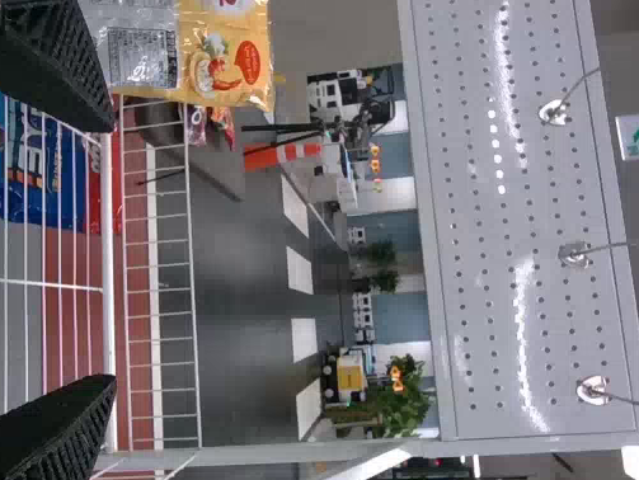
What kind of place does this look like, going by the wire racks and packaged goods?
An indoor store-like space
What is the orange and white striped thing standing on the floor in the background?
It is a traffic cone.
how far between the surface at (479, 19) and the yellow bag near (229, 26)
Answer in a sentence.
Going straight from the surface at (479, 19) to the yellow bag near (229, 26) covers 10.4 inches.
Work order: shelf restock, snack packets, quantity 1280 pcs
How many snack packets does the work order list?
1280 pcs
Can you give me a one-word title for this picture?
Shelves
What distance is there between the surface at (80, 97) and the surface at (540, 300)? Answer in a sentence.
Between the surface at (80, 97) and the surface at (540, 300), the distance is 18.0 inches.
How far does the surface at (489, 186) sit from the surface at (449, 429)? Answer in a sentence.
The vector from the surface at (449, 429) to the surface at (489, 186) has a length of 9.6 inches.
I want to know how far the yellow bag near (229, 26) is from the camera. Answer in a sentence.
In camera coordinates, the yellow bag near (229, 26) has a depth of 20.7 inches.
